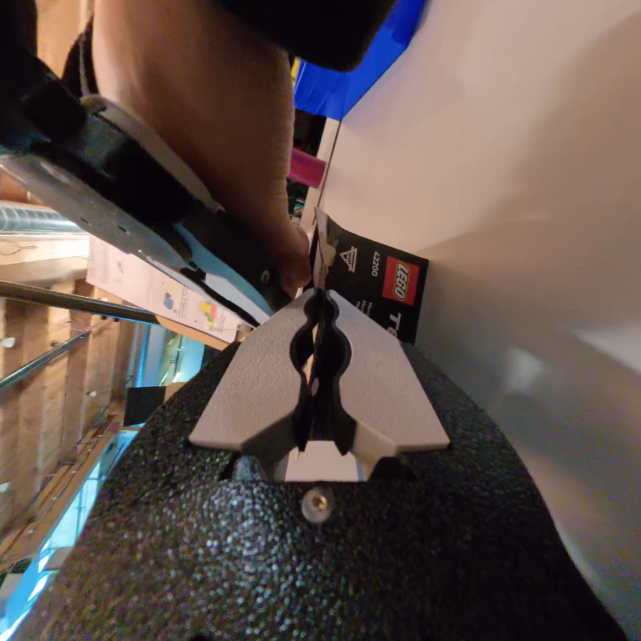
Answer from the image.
I need the actual distance from the spot at pixel (523, 36) to the box at (392, 287), not the on-screen one. Give it in centimeters.
Answer:
16.8cm
Estimate depth: the box at (392, 287). Give it in centimeters.
Answer:
18.5cm
please estimate depth for the spot at pixel (192, 403)
Give it in centimeters.
Answer:
7.4cm
does the spot at pixel (27, 520) sit closer to the lens than the spot at pixel (211, 180) does
Return a boolean.
Answer:
false
Please tell me the depth of the spot at pixel (31, 600) as seen from the camera. Give it in centimeters.
Answer:
376.5cm
